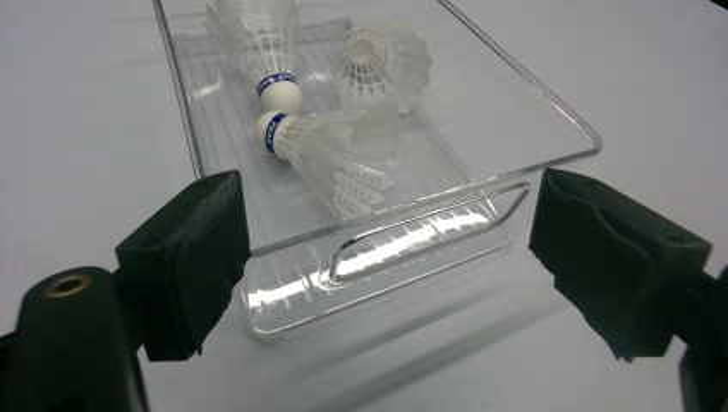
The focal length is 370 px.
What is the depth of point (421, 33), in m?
0.350
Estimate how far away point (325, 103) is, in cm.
26.2
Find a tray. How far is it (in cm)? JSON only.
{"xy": [493, 129], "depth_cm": 27.4}
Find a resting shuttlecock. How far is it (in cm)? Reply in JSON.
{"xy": [337, 145], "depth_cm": 16.2}
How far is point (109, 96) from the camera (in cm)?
24.0
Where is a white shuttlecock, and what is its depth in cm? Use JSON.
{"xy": [390, 81], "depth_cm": 25.9}
